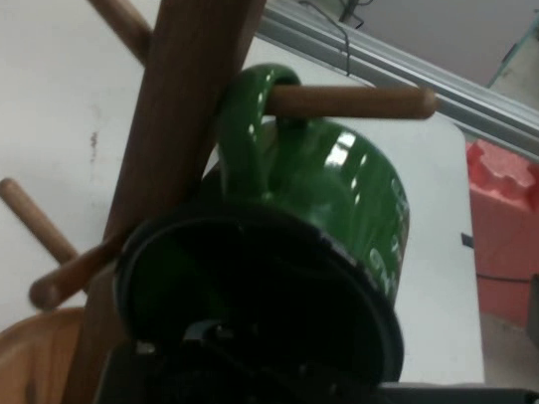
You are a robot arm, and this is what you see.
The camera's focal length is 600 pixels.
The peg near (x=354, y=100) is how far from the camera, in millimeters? 166 mm
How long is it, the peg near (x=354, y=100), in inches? 1.9 in
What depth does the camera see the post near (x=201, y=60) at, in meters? 0.170 m
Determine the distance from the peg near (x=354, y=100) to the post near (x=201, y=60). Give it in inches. 1.8 in
